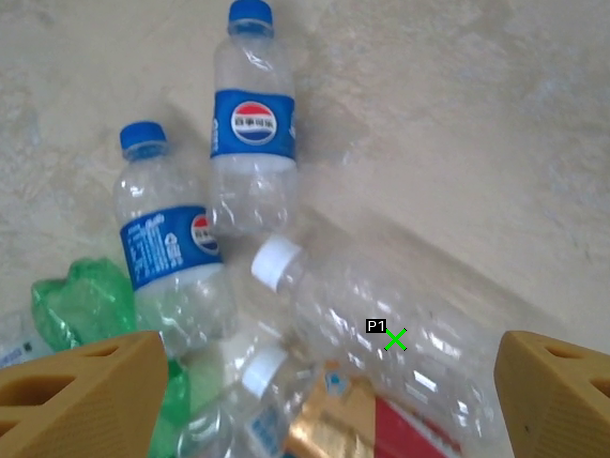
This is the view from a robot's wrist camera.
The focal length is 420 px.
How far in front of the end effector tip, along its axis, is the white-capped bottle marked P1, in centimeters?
9.6 centimeters

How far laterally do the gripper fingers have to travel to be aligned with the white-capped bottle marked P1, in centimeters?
right 3.4 centimeters

